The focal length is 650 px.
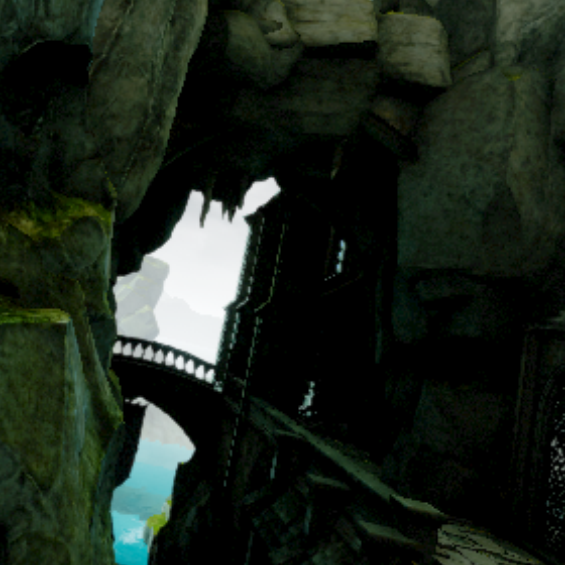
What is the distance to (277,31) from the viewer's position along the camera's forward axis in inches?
763

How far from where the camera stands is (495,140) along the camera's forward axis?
20085 mm

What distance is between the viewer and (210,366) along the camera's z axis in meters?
43.4

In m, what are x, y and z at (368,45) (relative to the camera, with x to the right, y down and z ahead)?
(2.59, -7.33, 19.96)

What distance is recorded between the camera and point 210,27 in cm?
1769

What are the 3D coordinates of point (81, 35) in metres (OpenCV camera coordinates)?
(-1.87, -2.33, 5.61)

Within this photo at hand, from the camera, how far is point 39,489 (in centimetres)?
395

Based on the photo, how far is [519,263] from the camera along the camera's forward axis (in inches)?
811

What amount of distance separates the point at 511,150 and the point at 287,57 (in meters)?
6.91

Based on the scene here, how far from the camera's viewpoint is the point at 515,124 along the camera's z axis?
1998 centimetres

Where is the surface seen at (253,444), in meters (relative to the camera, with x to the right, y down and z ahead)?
(-1.60, 7.10, 31.08)

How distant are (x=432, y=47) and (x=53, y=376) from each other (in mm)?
19702

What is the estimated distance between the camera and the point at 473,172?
67.2 ft

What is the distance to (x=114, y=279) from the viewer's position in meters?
20.8

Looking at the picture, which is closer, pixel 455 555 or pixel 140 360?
pixel 455 555

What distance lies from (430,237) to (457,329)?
2896 mm

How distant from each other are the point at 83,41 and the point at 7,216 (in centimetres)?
186

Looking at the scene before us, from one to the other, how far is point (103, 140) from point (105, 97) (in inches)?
23.7

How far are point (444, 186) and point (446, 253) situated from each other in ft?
6.65
